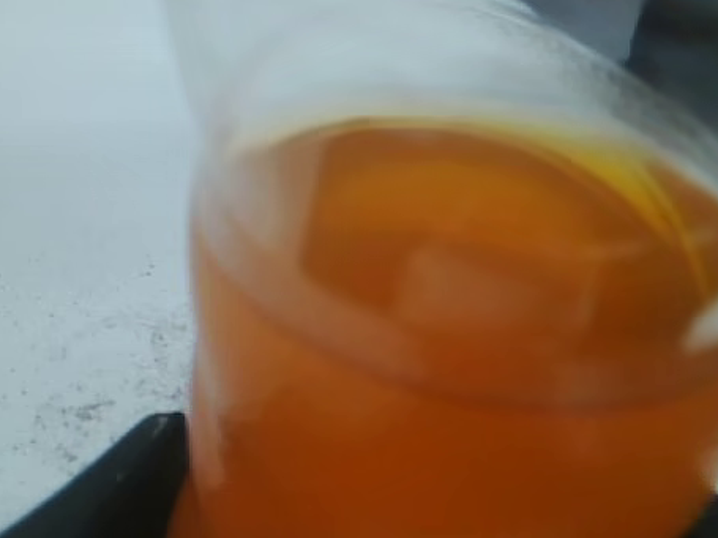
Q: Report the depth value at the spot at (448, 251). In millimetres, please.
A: Its depth is about 224 millimetres.
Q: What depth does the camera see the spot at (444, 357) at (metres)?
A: Roughly 0.189 metres from the viewpoint.
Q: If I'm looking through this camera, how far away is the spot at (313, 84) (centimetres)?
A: Its depth is about 30.7 centimetres.
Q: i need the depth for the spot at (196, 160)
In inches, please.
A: Depth: 10.1 inches.
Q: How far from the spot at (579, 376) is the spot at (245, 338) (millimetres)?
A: About 83 millimetres, straight-line.
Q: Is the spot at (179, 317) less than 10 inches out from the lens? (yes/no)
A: Yes
